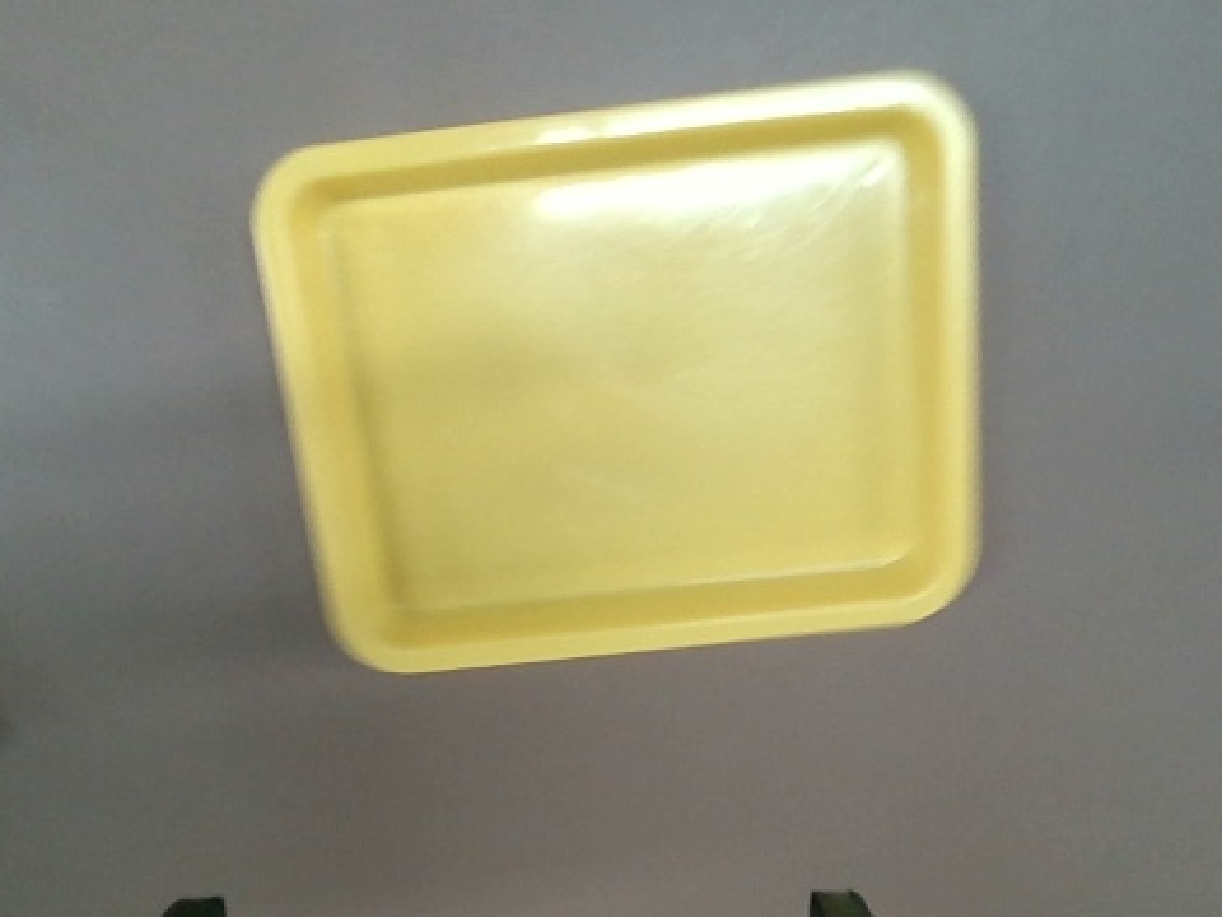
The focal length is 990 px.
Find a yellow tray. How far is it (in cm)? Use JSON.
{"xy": [627, 370], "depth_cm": 50.1}
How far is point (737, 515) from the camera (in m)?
0.524
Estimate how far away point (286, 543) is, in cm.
53.3
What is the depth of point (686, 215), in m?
0.478
